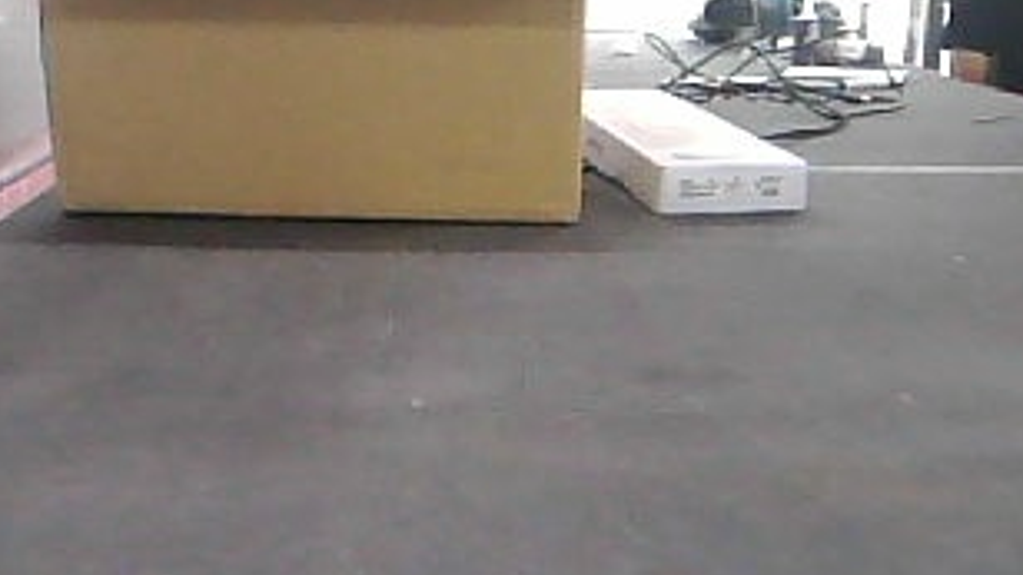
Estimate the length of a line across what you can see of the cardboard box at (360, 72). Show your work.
Real size: about 44.3 cm
Edge pixels: (45, 65), (583, 77)
Size in the image = sqrt((583 - 45)^2 + (77 - 65)^2) = 538 px
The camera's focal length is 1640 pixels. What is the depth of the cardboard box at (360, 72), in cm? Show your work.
Distance = focal length * real size / size in the image = 1640 * 44.3 / 538 = 135.0 cm
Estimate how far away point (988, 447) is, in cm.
83.6
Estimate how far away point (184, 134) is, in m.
1.381
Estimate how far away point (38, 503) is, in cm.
74.5
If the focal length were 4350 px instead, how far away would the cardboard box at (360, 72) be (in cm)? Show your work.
Distance = focal length * real size / size in the image = 4350 * 44.3 / 538 = 358.2 cm
